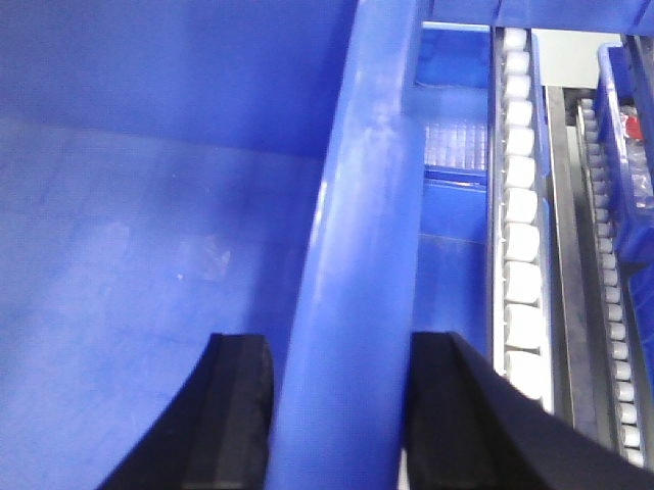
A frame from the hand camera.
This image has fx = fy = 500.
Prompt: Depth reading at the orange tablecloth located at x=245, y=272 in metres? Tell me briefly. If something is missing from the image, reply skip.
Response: skip

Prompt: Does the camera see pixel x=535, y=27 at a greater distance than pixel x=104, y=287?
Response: yep

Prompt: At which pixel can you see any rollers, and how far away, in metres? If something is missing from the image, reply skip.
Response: x=521, y=234, 0.418 meters

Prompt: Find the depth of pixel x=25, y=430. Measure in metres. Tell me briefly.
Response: From where the picture was taken, pixel x=25, y=430 is about 0.250 meters away.

